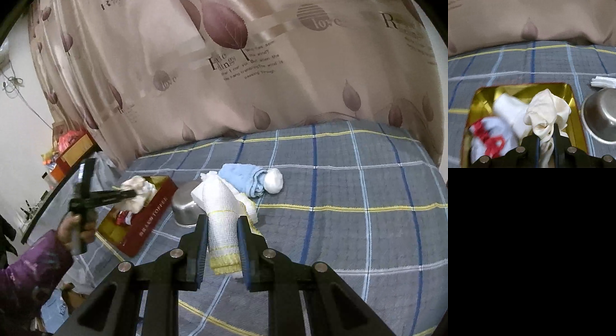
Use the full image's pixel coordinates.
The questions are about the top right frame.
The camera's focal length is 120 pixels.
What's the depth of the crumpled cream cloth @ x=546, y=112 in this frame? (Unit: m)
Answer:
Depth: 0.103 m.
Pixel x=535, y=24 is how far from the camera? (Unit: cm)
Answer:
Roughly 33.0 cm.
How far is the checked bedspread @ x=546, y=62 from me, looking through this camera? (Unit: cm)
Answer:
About 31.4 cm from the camera.
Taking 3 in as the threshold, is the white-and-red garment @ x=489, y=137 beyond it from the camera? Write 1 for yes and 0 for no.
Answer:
1
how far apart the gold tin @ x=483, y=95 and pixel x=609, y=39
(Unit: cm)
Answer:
Straight line: 43.4 cm.
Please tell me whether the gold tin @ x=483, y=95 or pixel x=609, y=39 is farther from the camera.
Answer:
pixel x=609, y=39
